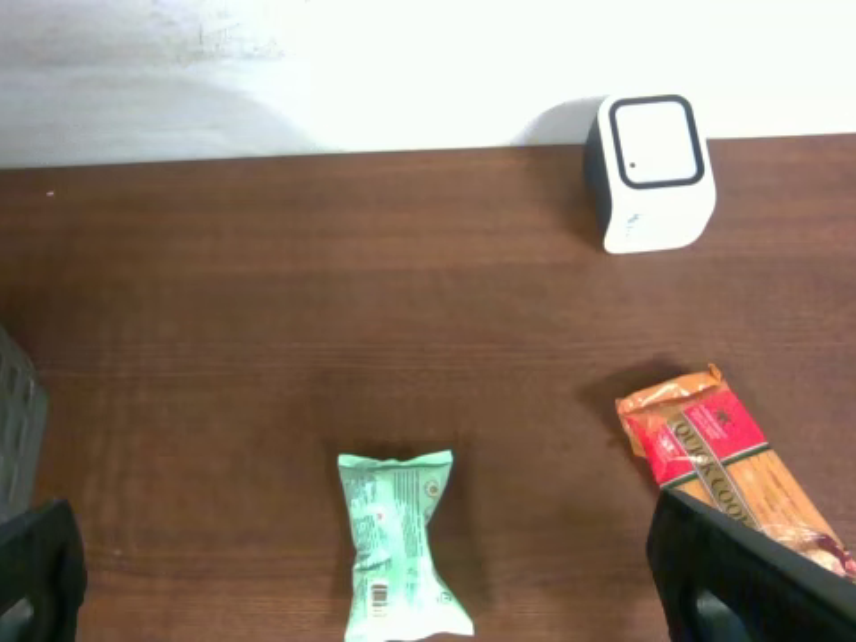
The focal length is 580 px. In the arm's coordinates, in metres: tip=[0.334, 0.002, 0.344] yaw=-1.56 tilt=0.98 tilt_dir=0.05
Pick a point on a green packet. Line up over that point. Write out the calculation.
Green packet: pixel (405, 605)
Where the gripper would land: (396, 626)
Error right in the image ≈ 0.006 m
Error up in the image ≈ 0.012 m
Image right, in the arm's axes = (cos(yaw), sin(yaw)) = (cos(-1.56), sin(-1.56)) = (0.011, -1.000)
Image up, in the arm's axes = (-sin(yaw), cos(yaw)) = (1.000, 0.011)
Move = error right * image right + error up * image up = 0.006 * (0.011, -1.000) + 0.012 * (1.000, 0.011) = (0.012, -0.006) m
Target = tip + move = (0.334, 0.002) + (0.012, -0.006) = (0.346, -0.004) m
Distance to move = sqrt(0.012^2 + (-0.006)^2) = 0.013 m
Lined up already (within 0.02 m)? 0.013 < 0.02, so yes
